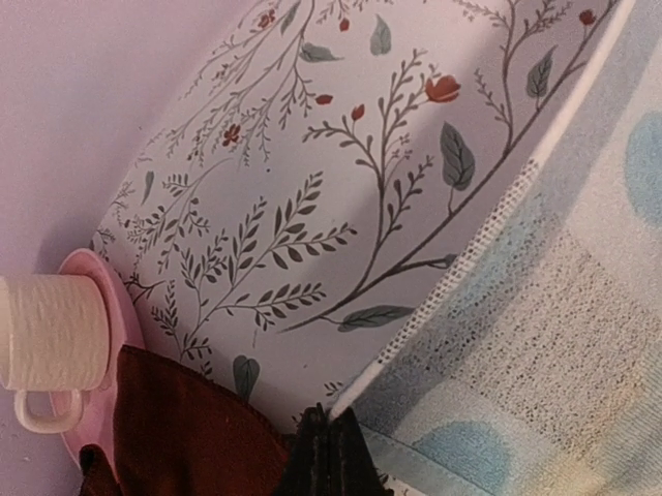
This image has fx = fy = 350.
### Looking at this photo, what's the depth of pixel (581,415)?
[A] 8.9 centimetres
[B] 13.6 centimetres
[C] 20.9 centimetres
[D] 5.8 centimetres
A

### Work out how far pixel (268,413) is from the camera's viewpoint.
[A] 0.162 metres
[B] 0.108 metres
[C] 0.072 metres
A

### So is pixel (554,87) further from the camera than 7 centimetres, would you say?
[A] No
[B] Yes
B

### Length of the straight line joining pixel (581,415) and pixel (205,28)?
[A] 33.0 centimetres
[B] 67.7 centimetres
A

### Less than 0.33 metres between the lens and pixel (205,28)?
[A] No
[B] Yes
B

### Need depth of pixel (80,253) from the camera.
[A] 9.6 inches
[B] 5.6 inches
A

